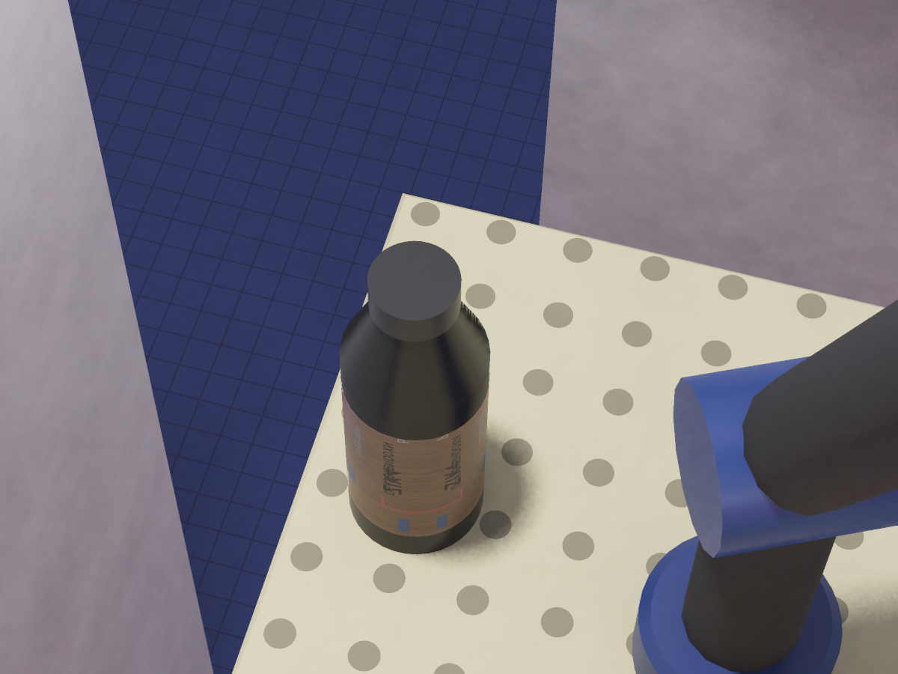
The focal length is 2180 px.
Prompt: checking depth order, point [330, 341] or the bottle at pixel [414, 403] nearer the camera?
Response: The bottle at pixel [414, 403].

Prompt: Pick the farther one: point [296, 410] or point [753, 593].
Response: Point [296, 410].

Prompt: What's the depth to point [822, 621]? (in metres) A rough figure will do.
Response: 0.76 metres.

